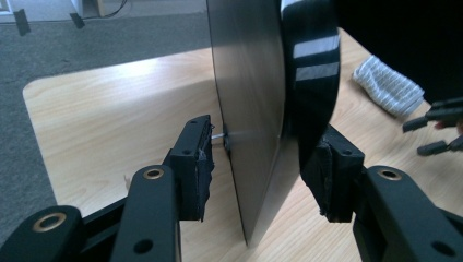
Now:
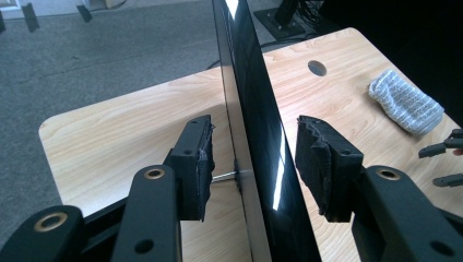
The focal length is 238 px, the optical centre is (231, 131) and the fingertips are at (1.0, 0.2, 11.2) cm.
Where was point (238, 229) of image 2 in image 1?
[227, 192]
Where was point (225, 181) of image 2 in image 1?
[214, 147]
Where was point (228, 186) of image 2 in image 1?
[217, 151]
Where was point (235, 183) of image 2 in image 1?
[224, 149]
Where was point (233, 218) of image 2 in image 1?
[221, 182]
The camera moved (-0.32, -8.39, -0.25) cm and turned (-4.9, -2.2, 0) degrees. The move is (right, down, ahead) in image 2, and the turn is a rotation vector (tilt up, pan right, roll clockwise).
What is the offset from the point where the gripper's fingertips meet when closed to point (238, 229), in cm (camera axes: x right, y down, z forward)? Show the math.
Same point in image 1: (227, 192)
Lens distortion: small
With the camera's turn undone = (227, 192) rotated by (4.9, 2.2, 0) degrees = (236, 171)
Disparity in y = 171 - 229 = -58 px
Pixels from centre = 171 - 131 = 40 px
Depth = (focal length * move down - pixels from centre * move ahead) / disparity = (238 * (-8.39) - 40 * (-0.25)) / (-58) = (-1996.82 - (-10)) / (-58) = -1986.82 / (-58) = 34.3 cm
Right of the camera ~ 1.0 cm
Down from the camera ~ 14.3 cm
From the fingertips = (right, down, depth) - fingertips = (1.0, 14.3, 34.3) - (1.0, 0.2, 11.2) = (0.0, 14.1, 23.1) cm
Would the fingertips close on that exact spot? no
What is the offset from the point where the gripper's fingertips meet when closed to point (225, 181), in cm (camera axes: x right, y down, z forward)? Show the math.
Same point in image 1: (214, 147)
Lens distortion: small
With the camera's turn undone = (214, 147) rotated by (4.9, 2.2, 0) degrees = (223, 127)
Disparity in y = 127 - 181 = -54 px
Pixels from centre = 127 - 131 = -4 px
Depth = (focal length * move down - pixels from centre * move ahead) / disparity = (238 * (-8.39) - (-4) * (-0.25)) / (-54) = (-1996.82 - 1) / (-54) = -1997.82 / (-54) = 37.0 cm
Right of the camera = (x - centre x) * depth / focal length = (225 - 231) * 37.0 / 238 = -0.9 cm
Down from the camera = (y - centre y) * depth / focal length = (181 - 131) * 37.0 / 238 = 7.8 cm
From the fingertips = (right, down, depth) - fingertips = (-0.9, 7.8, 37.0) - (1.0, 0.2, 11.2) = (-1.9, 7.6, 25.8) cm
Would the fingertips close on that exact spot? no
